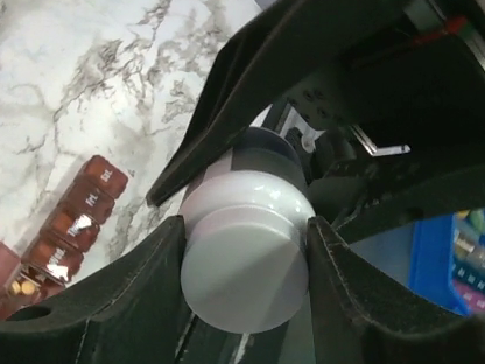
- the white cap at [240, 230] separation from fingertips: 0.8 inches
